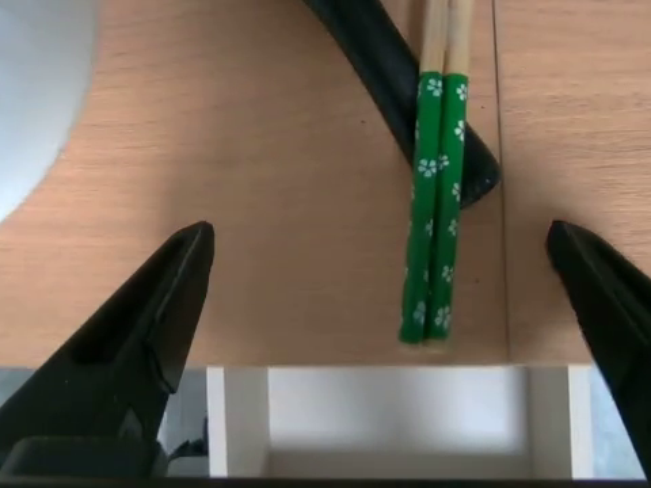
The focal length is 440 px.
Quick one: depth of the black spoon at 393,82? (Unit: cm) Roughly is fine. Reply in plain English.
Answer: Looking through the camera, the black spoon at 393,82 is about 14 cm away.
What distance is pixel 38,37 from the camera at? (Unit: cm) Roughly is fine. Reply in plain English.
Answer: From the viewpoint of this photo, pixel 38,37 is 15 cm away.
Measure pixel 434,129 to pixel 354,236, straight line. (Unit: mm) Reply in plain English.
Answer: distance from pixel 434,129 to pixel 354,236 is roughly 42 mm
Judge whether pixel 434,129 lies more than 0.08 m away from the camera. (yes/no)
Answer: Yes.
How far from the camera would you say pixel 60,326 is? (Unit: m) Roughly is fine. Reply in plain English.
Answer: From the viewpoint of this photo, pixel 60,326 is 0.16 m away.
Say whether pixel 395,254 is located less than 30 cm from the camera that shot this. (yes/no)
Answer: Yes.
